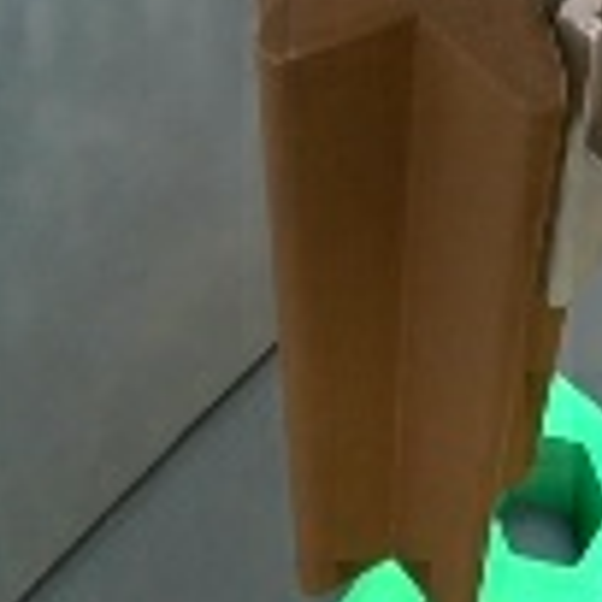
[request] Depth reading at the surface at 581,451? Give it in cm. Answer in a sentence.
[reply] The camera is separated from the surface at 581,451 by 40.8 cm.
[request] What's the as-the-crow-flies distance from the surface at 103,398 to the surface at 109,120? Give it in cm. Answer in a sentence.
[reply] The surface at 103,398 and the surface at 109,120 sit about 10.1 cm from each other.
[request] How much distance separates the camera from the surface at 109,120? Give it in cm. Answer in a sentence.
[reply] The surface at 109,120 lies at roughly 46.5 cm from the camera.
